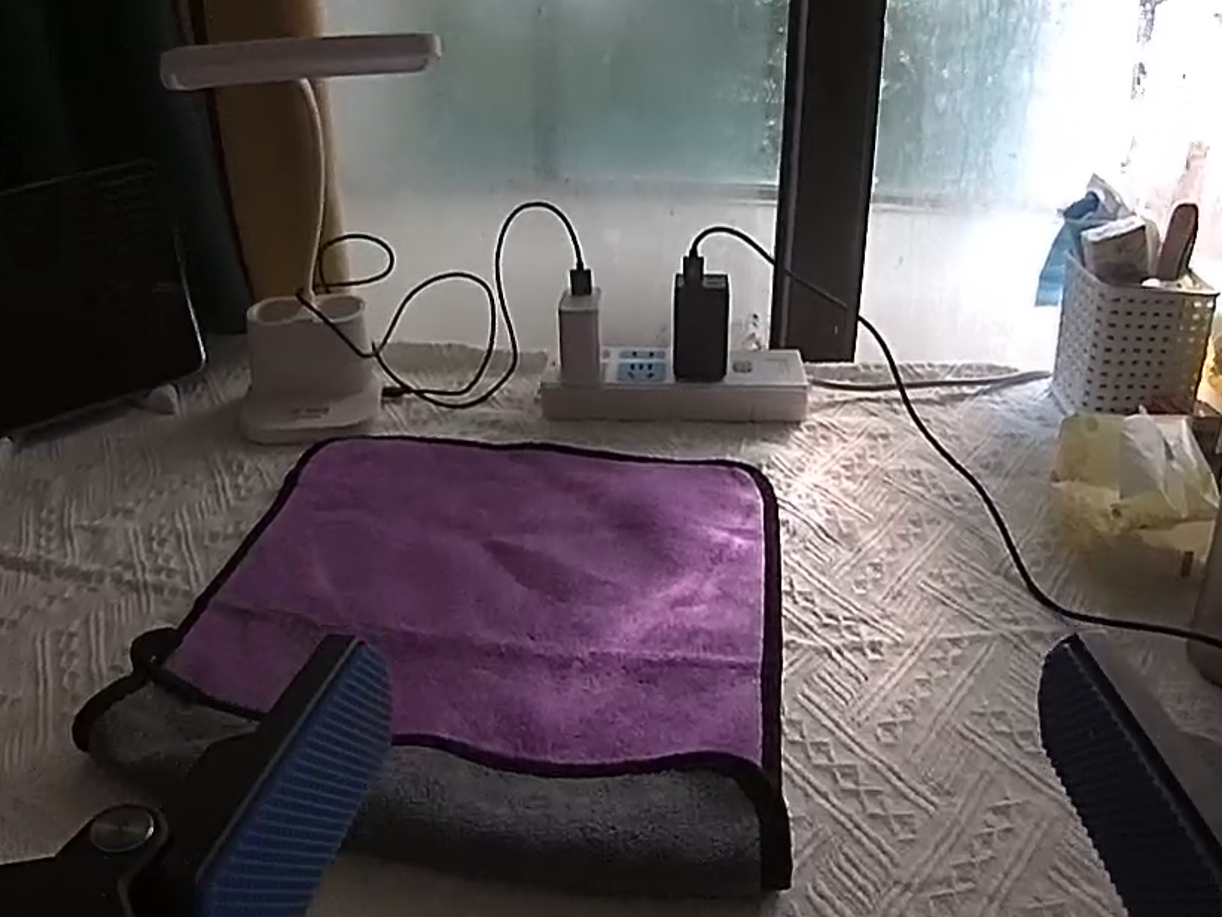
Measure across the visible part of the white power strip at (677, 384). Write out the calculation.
Real span ≈ 18.5 cm
Endpoints: (542, 383), (809, 386)
Span in the image = sqrt((809 - 542)^2 + (386 - 383)^2) = 267 px
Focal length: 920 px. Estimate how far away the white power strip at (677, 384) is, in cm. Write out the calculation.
Distance from the camera = focal length * real span / span in the image = 920 * 18.5 / 267 = 63.7 cm
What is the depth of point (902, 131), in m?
0.76
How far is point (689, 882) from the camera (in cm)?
28.7
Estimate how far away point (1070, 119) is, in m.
0.76
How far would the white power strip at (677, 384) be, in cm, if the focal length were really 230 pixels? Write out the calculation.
Distance from the camera = focal length * real span / span in the image = 230 * 18.5 / 267 = 15.9 cm
